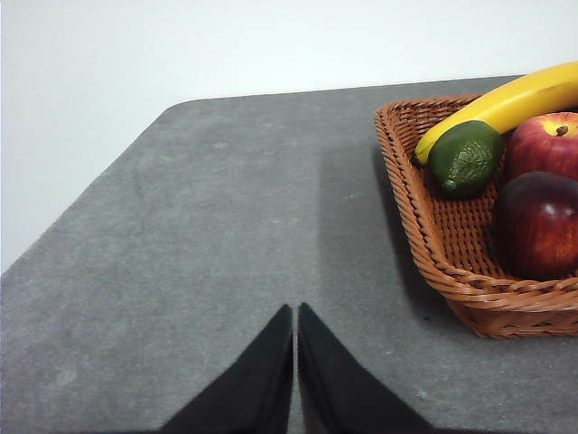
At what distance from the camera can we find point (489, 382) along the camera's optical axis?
22.6 centimetres

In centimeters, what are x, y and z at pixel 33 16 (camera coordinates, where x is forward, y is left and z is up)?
(65.3, 41.8, 32.0)

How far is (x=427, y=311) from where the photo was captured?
27.1 cm

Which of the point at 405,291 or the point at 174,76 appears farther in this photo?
the point at 174,76

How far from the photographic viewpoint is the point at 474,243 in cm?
30.9

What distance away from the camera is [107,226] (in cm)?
39.5

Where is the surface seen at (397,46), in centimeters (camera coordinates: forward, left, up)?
(66.0, -16.3, 27.4)

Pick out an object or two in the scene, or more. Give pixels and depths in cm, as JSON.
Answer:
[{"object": "banana", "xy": [505, 103], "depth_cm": 38.1}, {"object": "red apple", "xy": [545, 144], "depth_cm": 29.9}, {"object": "plum", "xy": [538, 223], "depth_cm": 24.6}, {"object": "green fruit", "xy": [464, 155], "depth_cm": 33.1}, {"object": "wicker basket", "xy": [443, 259], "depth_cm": 22.1}]

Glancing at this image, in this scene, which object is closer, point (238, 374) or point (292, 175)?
point (238, 374)

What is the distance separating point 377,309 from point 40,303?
0.821ft

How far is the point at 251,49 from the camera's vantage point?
2.193ft

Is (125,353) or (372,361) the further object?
(125,353)

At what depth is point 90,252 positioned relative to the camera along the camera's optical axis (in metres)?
0.361

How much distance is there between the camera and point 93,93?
2.348 ft

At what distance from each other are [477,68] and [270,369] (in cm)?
71.8

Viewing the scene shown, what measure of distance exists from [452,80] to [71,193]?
0.740 m

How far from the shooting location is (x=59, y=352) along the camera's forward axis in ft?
0.886

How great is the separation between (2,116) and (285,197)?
63.1 centimetres
